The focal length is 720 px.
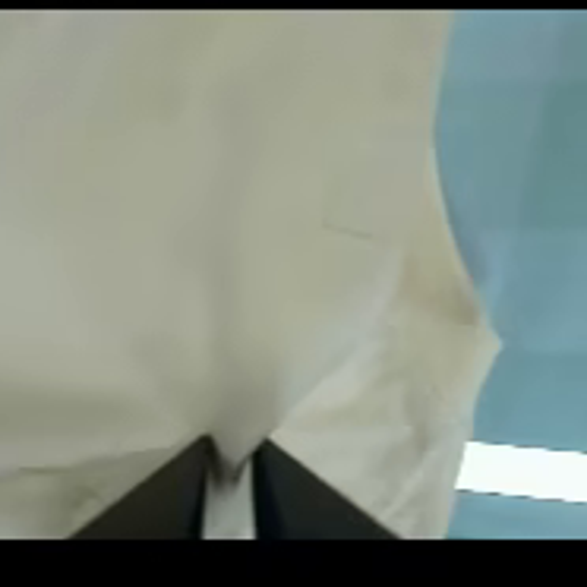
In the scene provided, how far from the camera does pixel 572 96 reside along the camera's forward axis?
8.66 inches

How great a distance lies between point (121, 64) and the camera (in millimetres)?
216

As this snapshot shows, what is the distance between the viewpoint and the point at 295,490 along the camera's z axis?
0.154 metres

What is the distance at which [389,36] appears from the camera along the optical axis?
215 millimetres

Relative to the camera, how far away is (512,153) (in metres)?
0.228

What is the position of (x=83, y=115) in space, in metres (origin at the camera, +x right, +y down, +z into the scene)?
(-0.066, -0.056, 0.223)

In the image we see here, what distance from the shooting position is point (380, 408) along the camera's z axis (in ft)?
0.869

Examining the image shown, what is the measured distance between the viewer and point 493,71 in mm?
217

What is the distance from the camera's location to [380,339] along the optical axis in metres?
0.256

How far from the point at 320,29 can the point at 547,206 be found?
3.52 inches

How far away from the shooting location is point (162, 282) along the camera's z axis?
24.9 cm

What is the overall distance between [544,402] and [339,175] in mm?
112

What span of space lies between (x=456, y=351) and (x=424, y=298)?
0.081ft

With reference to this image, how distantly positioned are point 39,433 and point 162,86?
0.457ft

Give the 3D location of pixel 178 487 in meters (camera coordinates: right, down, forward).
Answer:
(-0.025, 0.042, 0.154)

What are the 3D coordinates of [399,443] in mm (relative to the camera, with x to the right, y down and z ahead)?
(39, 56, 274)

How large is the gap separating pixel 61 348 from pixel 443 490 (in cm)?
15.8

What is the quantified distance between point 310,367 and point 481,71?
0.111 metres

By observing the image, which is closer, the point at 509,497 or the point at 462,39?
the point at 462,39
